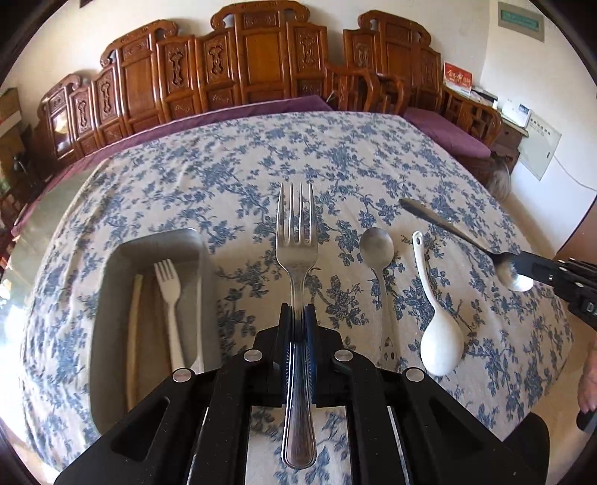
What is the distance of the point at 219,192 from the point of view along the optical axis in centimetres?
33.5

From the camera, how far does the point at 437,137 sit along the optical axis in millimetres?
749

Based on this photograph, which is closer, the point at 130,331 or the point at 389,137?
the point at 130,331

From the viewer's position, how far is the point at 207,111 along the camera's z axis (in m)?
0.999

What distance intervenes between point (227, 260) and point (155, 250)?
8.7cm

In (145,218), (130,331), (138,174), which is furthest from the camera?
(138,174)

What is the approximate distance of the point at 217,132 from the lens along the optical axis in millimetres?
495

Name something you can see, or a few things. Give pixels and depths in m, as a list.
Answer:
- steel spoon (377,246): 0.255 m
- tabletop (231,175): 0.367 m
- steel fork (297,256): 0.150 m
- white ceramic spoon (440,335): 0.177 m
- white plastic fork (169,287): 0.223 m
- grey tray (111,269): 0.191 m

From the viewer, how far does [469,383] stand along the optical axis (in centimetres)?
16.0

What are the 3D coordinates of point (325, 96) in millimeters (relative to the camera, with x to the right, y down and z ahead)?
(148, -860, 1038)

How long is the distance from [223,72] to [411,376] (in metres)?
1.346

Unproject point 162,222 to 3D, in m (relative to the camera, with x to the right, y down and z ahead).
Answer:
(-0.204, -0.047, 0.299)

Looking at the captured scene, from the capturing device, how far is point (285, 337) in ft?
0.302

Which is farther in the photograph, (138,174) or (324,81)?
(324,81)

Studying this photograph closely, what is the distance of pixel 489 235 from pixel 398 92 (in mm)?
662

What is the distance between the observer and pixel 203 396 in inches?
2.53

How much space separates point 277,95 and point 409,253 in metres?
1.158

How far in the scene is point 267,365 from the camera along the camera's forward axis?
0.077 m
